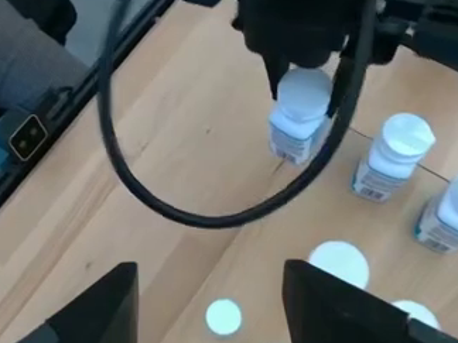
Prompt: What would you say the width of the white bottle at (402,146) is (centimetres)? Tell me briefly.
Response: 3.9 cm wide.

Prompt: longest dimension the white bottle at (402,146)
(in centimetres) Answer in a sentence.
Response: It measures roughly 8.7 cm.

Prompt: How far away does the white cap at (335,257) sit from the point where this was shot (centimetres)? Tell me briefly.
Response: About 34.6 cm.

